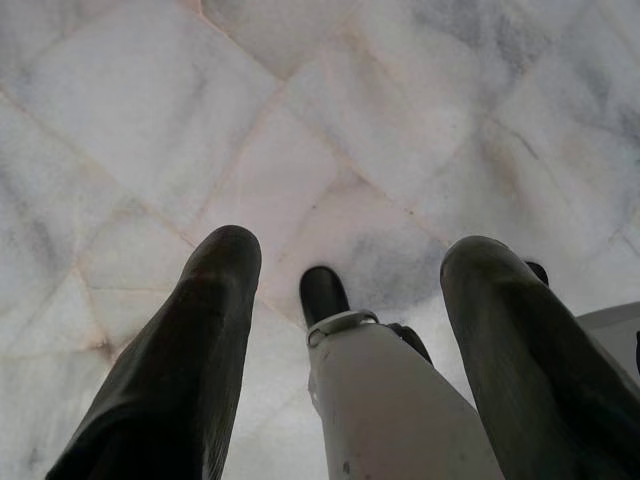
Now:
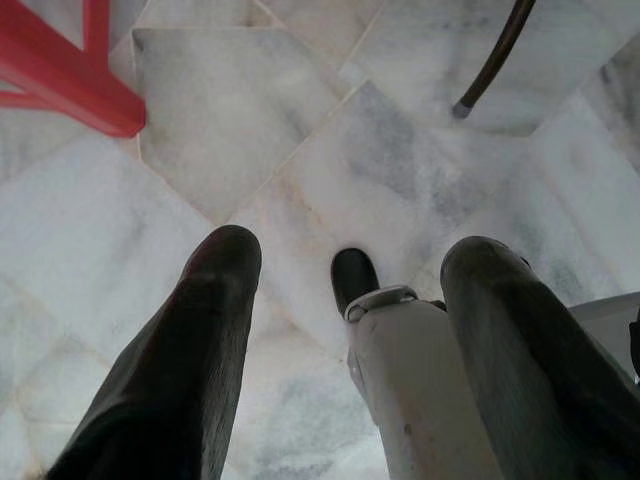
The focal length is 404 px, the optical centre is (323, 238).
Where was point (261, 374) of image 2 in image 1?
[330, 230]
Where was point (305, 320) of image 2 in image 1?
[373, 173]
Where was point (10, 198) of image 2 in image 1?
[67, 58]
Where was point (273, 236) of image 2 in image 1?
[338, 88]
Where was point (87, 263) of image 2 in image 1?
[148, 122]
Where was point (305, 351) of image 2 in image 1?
[374, 205]
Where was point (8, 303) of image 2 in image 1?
[67, 167]
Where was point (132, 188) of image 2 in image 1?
[193, 43]
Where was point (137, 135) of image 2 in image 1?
out of view
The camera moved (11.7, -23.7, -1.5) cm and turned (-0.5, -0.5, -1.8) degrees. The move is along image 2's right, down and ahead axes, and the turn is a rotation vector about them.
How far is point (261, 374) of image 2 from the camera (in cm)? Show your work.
In image 1: (330, 230)
Lens distortion: small
Corrected for the turn = (330, 230) rotated by (0.5, 0.5, 1.8) degrees = (334, 227)
Parallax in y = 227 - 374 = -147 px
Pixels from centre = 227 - 238 = -11 px
Depth = (focal length · move down - pixels from centre · move ahead) / parallax = (404 · (-23.7) - (-11) · (-1.5)) / (-147) = (-9574.8 - 16.5) / (-147) = -9591.3 / (-147) = 65.2 cm
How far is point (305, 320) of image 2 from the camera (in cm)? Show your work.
In image 1: (373, 173)
Lens distortion: small
Corrected for the turn = (373, 173) rotated by (0.5, 0.5, 1.8) degrees = (379, 171)
Parallax in y = 171 - 320 = -149 px
Pixels from centre = 171 - 238 = -67 px
Depth = (focal length · move down - pixels from centre · move ahead) / parallax = (404 · (-23.7) - (-67) · (-1.5)) / (-149) = (-9574.8 - 100.5) / (-149) = -9675.3 / (-149) = 64.9 cm
